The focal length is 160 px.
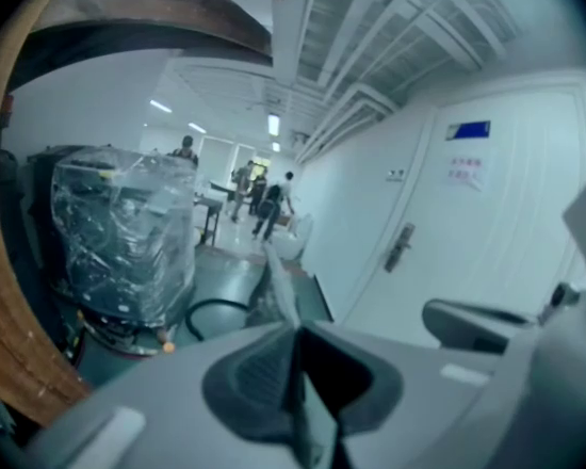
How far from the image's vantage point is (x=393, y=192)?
1.112 m

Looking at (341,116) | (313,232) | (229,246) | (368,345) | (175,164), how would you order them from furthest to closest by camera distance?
(313,232)
(229,246)
(341,116)
(175,164)
(368,345)

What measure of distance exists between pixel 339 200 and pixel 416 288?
5.282 ft

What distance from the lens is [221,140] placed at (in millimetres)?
3812

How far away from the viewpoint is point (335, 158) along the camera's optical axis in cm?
278.7

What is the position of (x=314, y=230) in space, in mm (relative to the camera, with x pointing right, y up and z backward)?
(383, 67, -2801)

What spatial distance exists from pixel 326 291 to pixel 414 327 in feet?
3.714

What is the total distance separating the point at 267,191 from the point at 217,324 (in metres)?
2.646

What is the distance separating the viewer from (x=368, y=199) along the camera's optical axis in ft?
4.760

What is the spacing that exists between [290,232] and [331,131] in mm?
2099

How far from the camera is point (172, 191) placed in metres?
0.590

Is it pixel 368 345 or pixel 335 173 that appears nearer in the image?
pixel 368 345

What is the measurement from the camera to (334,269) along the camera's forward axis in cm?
173.6

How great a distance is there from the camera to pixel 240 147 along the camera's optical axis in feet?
12.873

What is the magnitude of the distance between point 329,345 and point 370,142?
85.78 inches

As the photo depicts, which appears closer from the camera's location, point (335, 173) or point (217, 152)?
point (335, 173)

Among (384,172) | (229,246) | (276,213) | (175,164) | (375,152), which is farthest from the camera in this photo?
(276,213)

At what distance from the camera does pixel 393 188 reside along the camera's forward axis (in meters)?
1.121

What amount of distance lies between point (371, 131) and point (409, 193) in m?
1.276

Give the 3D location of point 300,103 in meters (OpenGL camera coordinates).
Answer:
(0.133, 2.289, -2.393)

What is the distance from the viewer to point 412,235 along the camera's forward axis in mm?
841

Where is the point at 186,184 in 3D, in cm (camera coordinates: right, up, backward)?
(-54.7, 26.1, -73.3)

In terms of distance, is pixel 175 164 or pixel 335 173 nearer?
pixel 175 164
